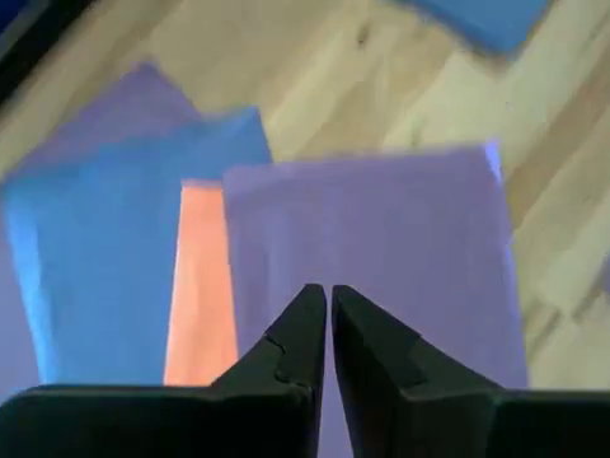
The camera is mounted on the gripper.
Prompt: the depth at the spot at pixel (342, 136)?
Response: Looking through the camera, the spot at pixel (342, 136) is about 14.0 inches away.

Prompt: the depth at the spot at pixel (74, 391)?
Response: Looking through the camera, the spot at pixel (74, 391) is about 1.4 inches away.

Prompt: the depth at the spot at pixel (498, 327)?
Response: Looking through the camera, the spot at pixel (498, 327) is about 13.5 inches away.

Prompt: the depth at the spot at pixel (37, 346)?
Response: Looking through the camera, the spot at pixel (37, 346) is about 12.9 inches away.

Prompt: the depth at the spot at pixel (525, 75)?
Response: Looking through the camera, the spot at pixel (525, 75) is about 14.4 inches away.

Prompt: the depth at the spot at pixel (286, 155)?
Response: Looking through the camera, the spot at pixel (286, 155) is about 13.8 inches away.

